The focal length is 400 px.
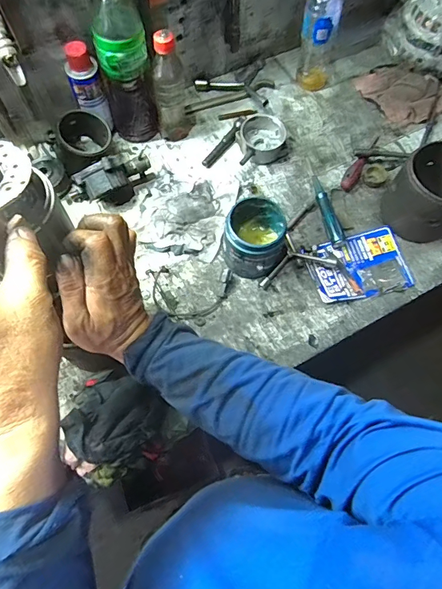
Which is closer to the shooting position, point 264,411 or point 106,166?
point 264,411

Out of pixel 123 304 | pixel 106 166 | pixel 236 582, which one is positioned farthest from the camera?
pixel 106 166

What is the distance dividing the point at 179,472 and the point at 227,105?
96.1 cm

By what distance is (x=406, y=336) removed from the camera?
156.2cm

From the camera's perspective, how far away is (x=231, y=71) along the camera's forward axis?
2.734 feet

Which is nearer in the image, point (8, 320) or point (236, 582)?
point (8, 320)

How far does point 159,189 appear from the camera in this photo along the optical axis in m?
0.710

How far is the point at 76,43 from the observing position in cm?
60.7

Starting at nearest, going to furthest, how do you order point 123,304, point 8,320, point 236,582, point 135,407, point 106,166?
point 8,320 → point 236,582 → point 123,304 → point 135,407 → point 106,166

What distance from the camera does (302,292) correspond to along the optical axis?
0.661 metres

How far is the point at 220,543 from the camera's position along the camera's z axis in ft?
1.087

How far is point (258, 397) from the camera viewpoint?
1.293 feet

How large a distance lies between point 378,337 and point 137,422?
1.262 metres

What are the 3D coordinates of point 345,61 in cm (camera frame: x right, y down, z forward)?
(25.9, -48.5, 84.3)

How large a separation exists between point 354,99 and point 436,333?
1058 millimetres

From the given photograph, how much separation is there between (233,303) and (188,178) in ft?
0.825

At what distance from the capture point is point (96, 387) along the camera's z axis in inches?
22.17

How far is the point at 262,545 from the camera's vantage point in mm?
321

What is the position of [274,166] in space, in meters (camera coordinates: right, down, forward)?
(0.101, -0.239, 0.754)

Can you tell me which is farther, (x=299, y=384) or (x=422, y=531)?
(x=299, y=384)

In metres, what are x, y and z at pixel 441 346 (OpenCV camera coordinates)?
(0.837, 0.196, 1.535)

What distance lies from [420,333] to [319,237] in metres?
1.075

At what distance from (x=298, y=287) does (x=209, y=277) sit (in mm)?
148
